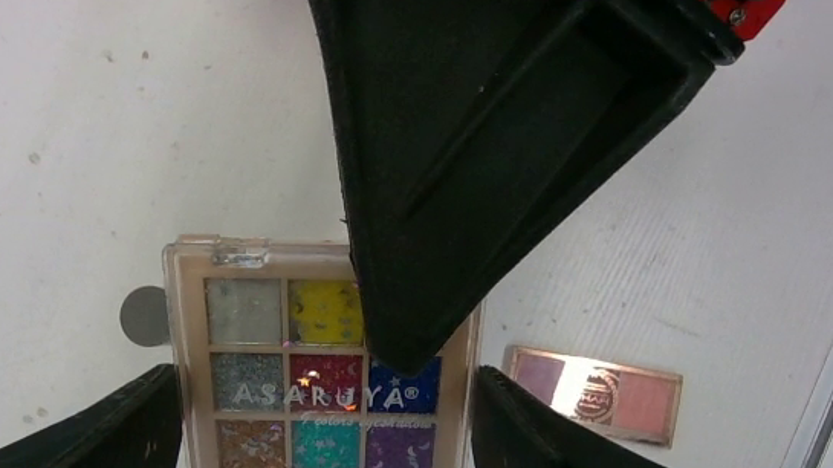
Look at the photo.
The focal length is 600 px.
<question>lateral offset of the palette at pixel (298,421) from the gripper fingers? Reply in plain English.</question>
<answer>Seen from the wrist camera, the palette at pixel (298,421) is offset from the fingertips by 0.7 centimetres left.</answer>
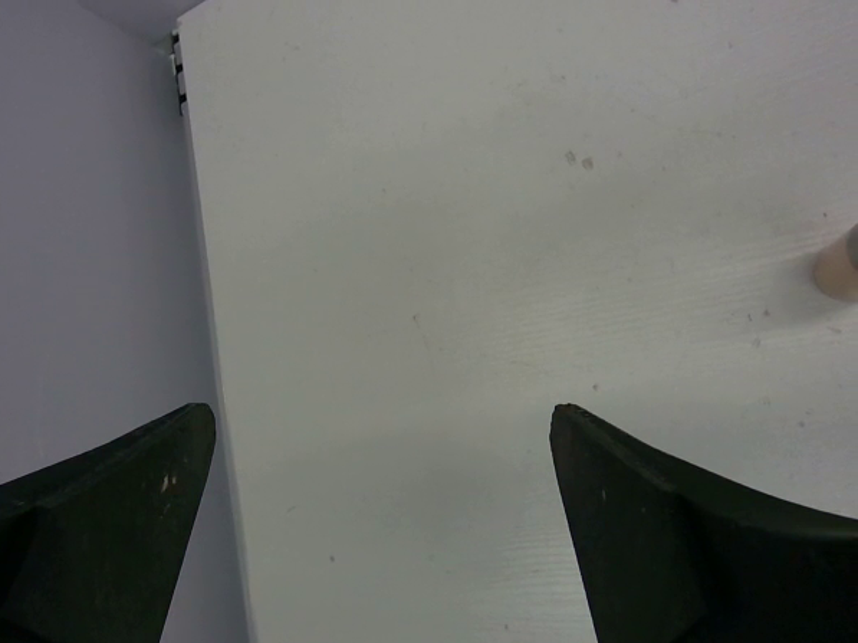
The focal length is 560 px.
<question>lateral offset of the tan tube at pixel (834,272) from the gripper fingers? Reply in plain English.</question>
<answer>Seen from the wrist camera, the tan tube at pixel (834,272) is offset from the fingertips by 20.2 centimetres right.</answer>
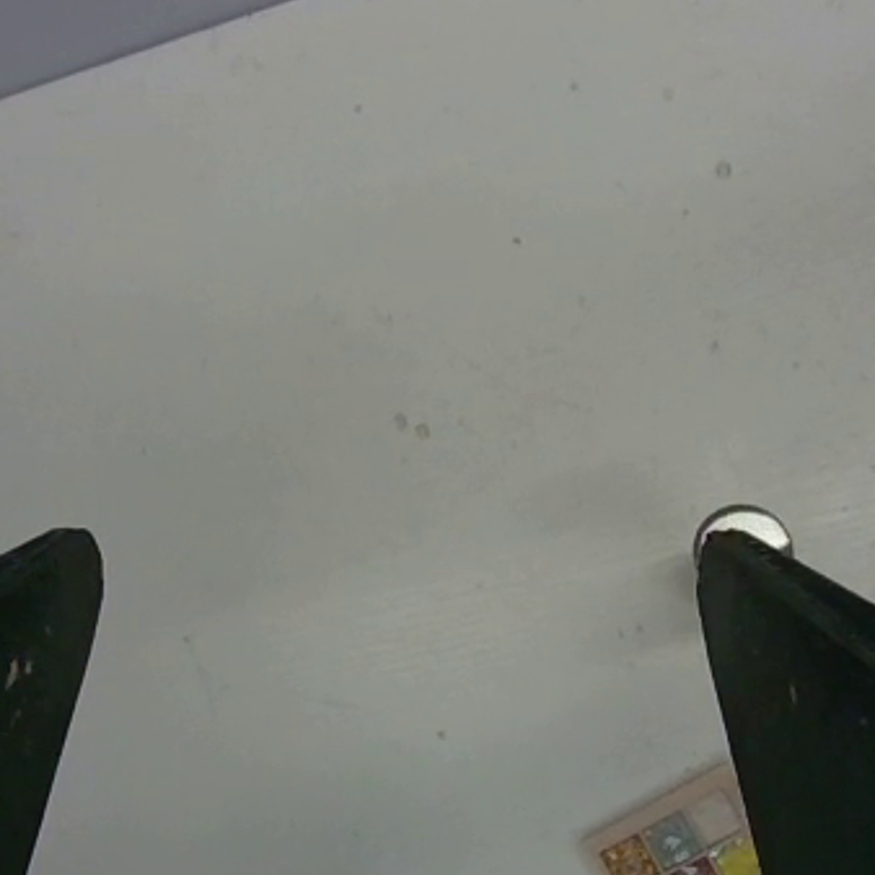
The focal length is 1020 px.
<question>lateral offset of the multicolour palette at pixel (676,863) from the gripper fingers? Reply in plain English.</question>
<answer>Seen from the wrist camera, the multicolour palette at pixel (676,863) is offset from the fingertips by 10.2 centimetres right.</answer>
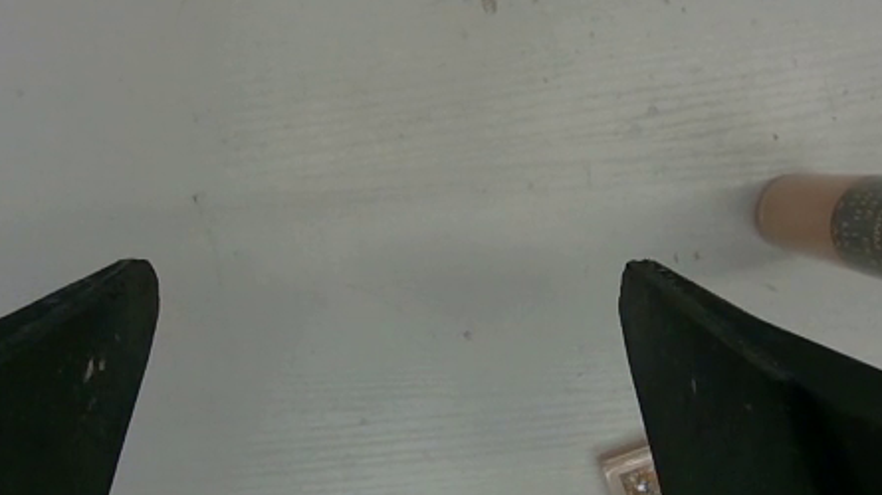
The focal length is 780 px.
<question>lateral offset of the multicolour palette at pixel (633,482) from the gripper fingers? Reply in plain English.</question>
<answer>Seen from the wrist camera, the multicolour palette at pixel (633,482) is offset from the fingertips by 9.2 centimetres right.</answer>
